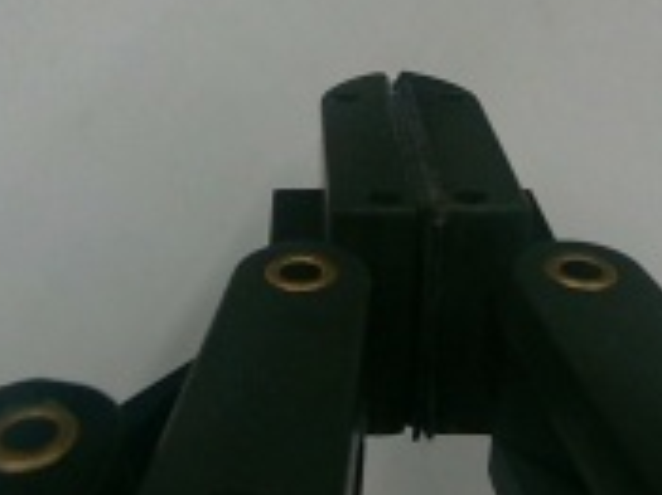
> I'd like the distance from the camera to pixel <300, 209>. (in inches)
3.6 in
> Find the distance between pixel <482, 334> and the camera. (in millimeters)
83 mm
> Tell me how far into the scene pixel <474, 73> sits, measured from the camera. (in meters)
0.149 m
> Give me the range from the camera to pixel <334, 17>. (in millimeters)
155 mm
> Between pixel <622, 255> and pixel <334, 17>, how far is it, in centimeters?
9.4 cm
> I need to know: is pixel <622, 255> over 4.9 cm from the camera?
Yep
